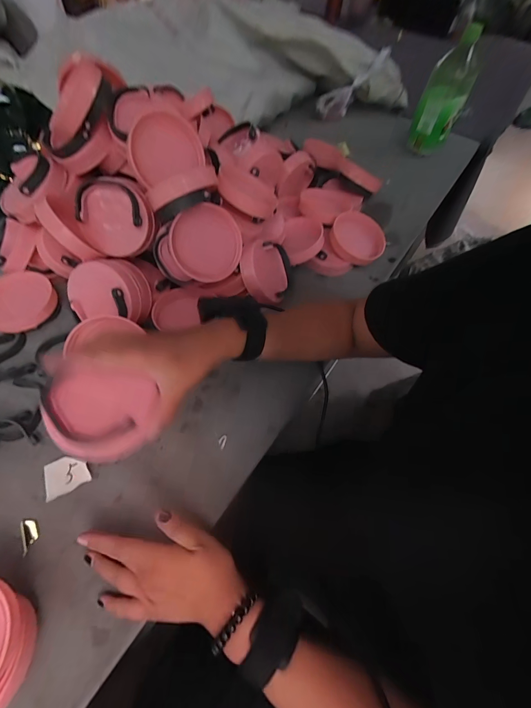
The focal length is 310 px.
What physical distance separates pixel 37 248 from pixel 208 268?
0.833ft

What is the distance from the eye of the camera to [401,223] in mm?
624

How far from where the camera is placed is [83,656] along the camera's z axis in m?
0.277

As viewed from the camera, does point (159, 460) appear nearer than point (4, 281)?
Yes

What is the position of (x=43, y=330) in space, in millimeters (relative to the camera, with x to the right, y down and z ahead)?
(-318, -34, 447)

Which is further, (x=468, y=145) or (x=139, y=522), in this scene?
(x=468, y=145)

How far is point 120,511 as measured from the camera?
0.334m

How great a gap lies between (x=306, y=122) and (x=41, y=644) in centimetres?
103.0

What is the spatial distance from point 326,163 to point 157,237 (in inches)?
17.38

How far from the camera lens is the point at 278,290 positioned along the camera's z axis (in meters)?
0.472

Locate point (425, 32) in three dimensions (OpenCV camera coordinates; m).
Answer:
(0.546, -1.101, 1.069)

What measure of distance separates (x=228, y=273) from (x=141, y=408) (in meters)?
0.238

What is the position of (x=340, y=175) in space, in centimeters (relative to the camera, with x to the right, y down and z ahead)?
(14.7, -35.1, 61.5)

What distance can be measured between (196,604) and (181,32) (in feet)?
3.457

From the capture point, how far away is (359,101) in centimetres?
79.3

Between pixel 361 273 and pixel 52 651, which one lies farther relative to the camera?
pixel 361 273

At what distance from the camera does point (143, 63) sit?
0.633 meters

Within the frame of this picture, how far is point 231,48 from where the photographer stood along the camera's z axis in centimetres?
66.1

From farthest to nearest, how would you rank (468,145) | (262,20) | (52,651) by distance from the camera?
(468,145) > (262,20) > (52,651)

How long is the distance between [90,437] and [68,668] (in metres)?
0.205

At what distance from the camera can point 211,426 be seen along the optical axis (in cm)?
39.0

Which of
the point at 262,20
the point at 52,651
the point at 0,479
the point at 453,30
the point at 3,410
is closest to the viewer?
the point at 52,651

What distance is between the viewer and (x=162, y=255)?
1.435 feet
